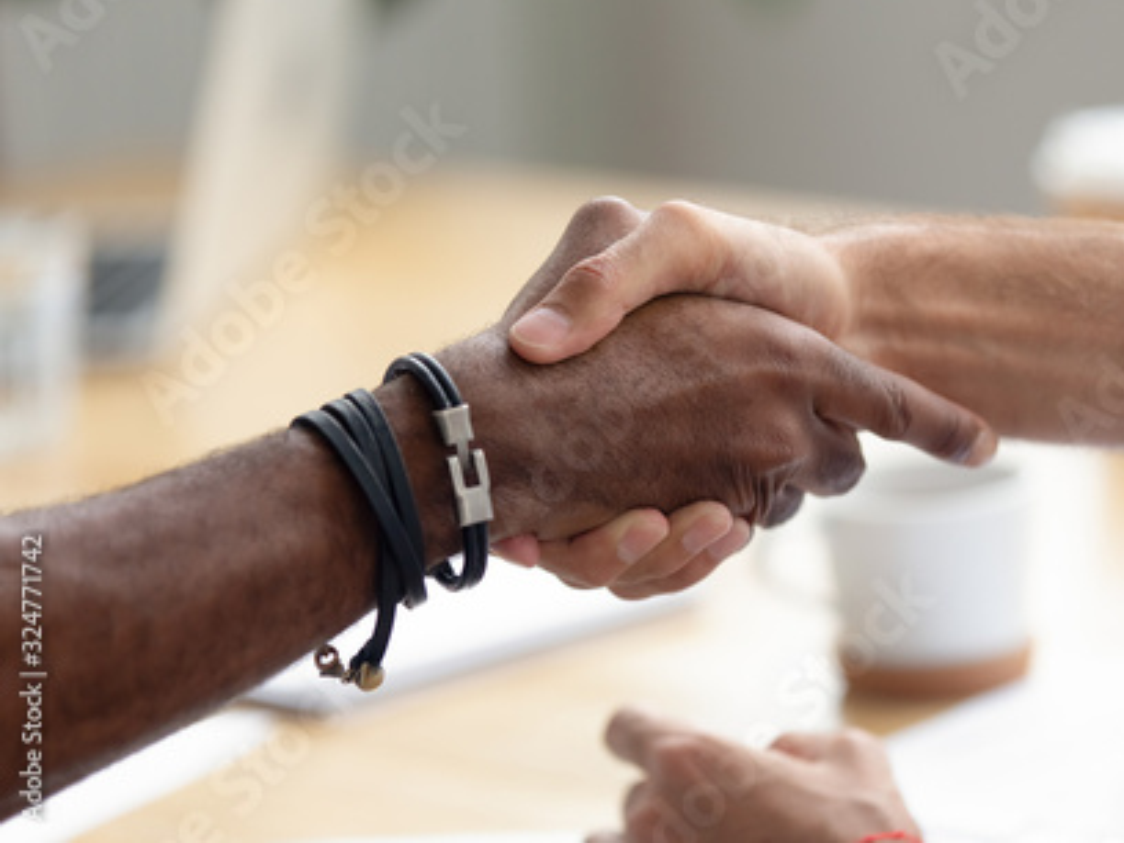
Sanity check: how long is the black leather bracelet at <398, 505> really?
10.8 centimetres
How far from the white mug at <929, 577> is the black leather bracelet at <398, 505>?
26.8 centimetres
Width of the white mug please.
9.2 centimetres
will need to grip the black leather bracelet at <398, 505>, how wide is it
7.0 centimetres
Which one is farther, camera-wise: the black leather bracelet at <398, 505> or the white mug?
the white mug
